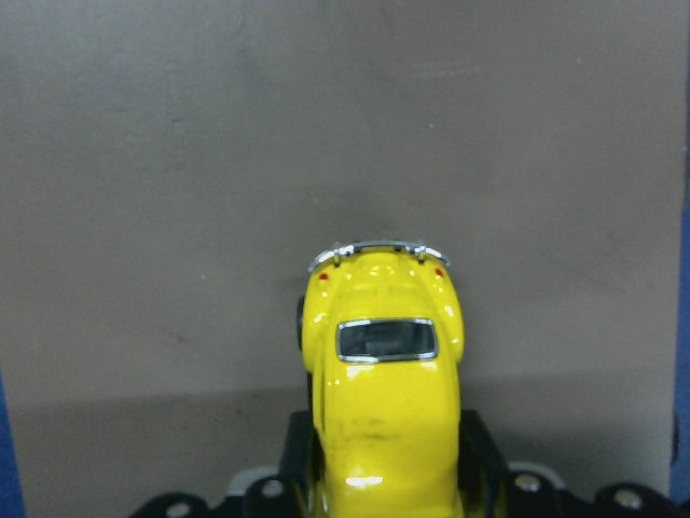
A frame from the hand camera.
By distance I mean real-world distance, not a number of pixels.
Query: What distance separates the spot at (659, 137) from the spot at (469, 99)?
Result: 6.3 cm
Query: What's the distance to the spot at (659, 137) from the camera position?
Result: 16.1 cm
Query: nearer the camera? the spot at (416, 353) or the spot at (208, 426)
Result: the spot at (416, 353)
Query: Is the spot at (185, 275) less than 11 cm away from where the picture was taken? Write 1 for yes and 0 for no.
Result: 0
